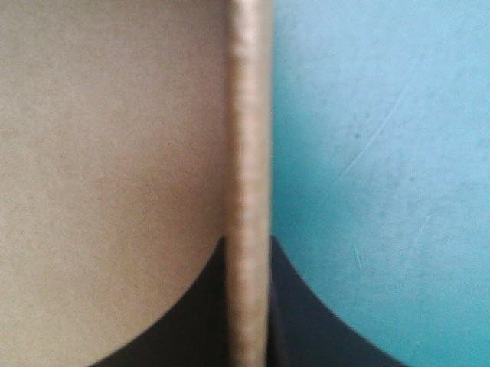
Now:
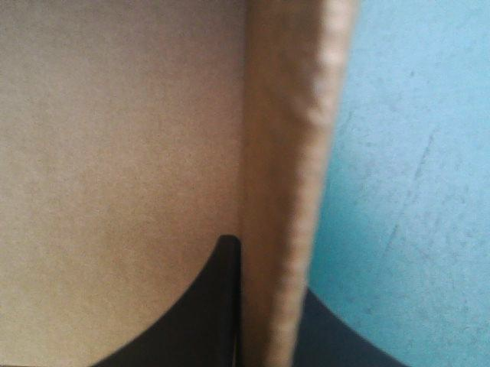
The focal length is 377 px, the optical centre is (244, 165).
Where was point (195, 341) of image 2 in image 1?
on the gripper
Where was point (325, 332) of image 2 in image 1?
on the gripper
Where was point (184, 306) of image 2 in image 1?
on the gripper
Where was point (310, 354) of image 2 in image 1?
on the gripper
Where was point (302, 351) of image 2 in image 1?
on the gripper
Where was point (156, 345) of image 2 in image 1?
on the gripper
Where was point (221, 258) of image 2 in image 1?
on the gripper
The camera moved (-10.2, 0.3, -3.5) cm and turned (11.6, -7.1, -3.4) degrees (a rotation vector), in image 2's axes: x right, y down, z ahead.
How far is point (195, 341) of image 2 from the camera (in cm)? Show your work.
Same point in image 1: it moves with the camera, so can't triangulate
Depth by eye ≈ 6.6 cm
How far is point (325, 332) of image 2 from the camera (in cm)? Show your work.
Same point in image 1: it moves with the camera, so can't triangulate
Depth by eye ≈ 7.0 cm
